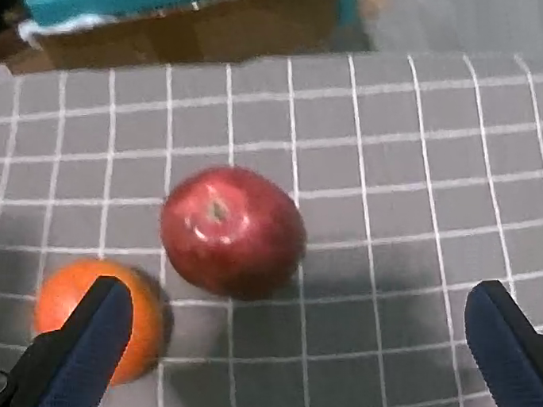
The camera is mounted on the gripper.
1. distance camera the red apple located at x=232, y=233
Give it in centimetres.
The range from the camera to the red apple located at x=232, y=233 is 22.4 cm.
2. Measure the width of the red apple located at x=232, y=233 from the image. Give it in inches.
For the red apple located at x=232, y=233, the width is 2.8 in.
